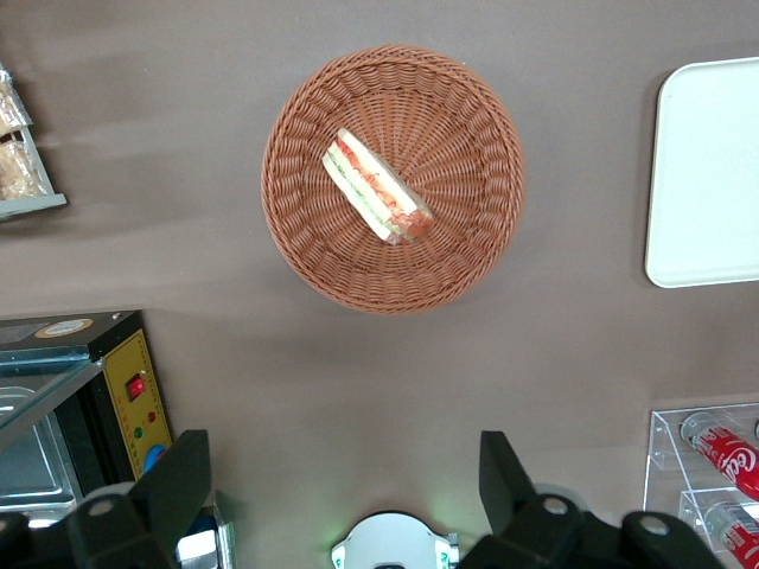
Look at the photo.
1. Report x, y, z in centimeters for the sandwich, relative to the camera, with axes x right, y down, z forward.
(-0.5, -10.0, 46.6)
